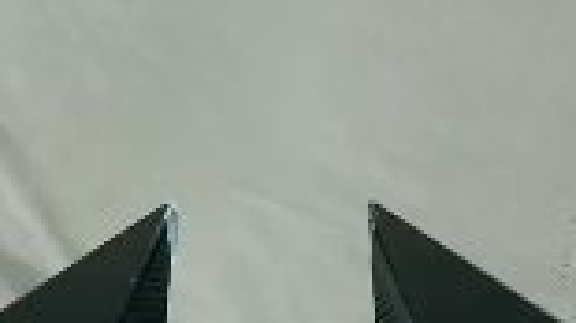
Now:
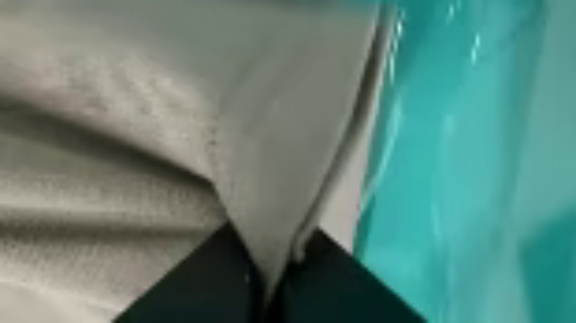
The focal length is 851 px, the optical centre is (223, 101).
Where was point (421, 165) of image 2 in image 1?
out of view
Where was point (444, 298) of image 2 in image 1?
out of view
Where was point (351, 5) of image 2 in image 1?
out of view
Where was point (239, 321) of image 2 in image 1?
on the gripper
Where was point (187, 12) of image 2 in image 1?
out of view
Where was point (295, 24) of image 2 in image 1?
out of view
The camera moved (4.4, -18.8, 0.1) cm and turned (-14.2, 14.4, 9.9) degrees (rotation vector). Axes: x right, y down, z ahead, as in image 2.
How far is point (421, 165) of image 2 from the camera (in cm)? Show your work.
Same point in image 1: out of view, so can't triangulate
Depth by eye ≈ 27.8 cm
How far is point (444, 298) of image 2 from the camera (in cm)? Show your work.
Same point in image 1: out of view, so can't triangulate
Depth by eye ≈ 29.5 cm
